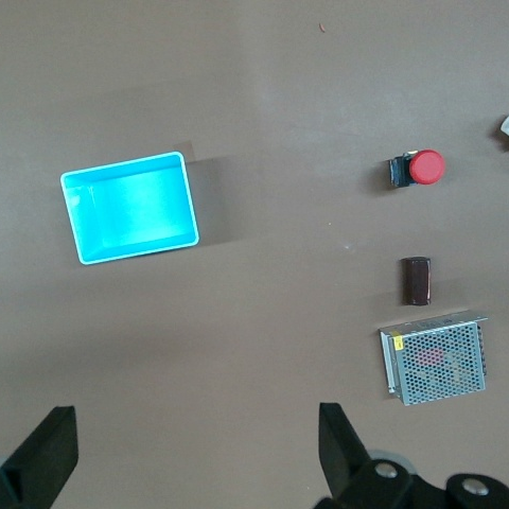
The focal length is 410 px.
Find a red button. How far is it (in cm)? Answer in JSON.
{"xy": [426, 167], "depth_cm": 46.2}
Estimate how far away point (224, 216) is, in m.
0.548
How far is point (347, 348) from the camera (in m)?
0.574
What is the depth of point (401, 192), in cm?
54.1
